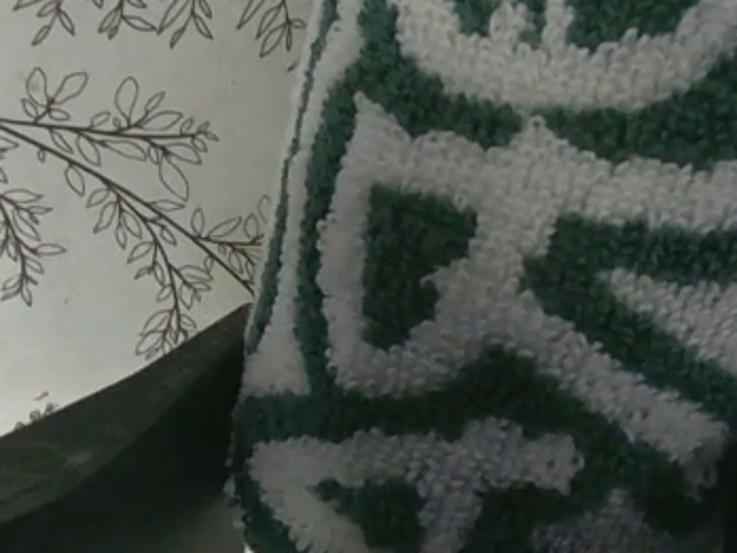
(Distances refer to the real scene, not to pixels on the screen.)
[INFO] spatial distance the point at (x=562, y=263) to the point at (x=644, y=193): 10 millimetres
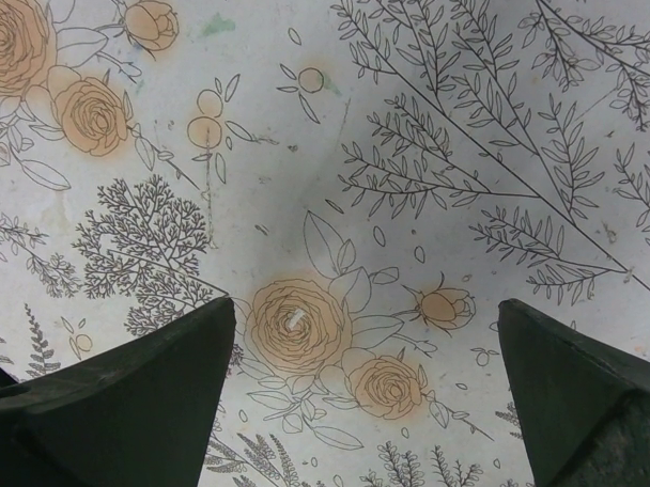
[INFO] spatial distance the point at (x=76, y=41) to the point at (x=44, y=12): 14 millimetres
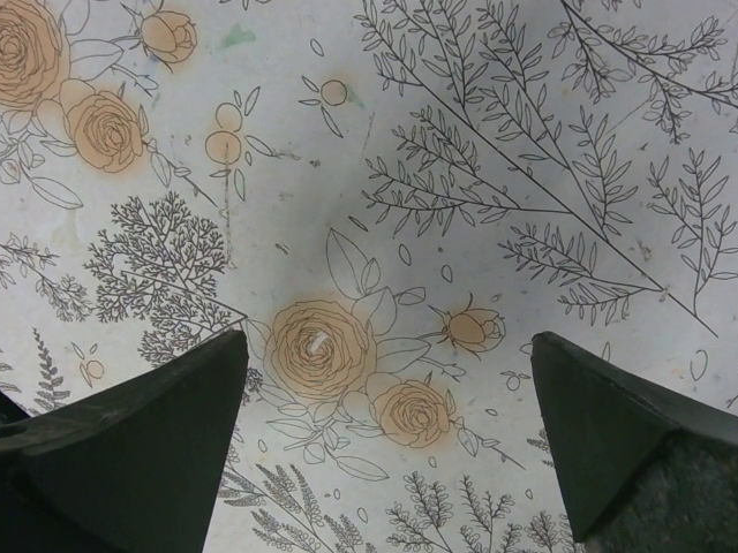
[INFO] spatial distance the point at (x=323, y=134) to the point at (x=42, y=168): 104 millimetres
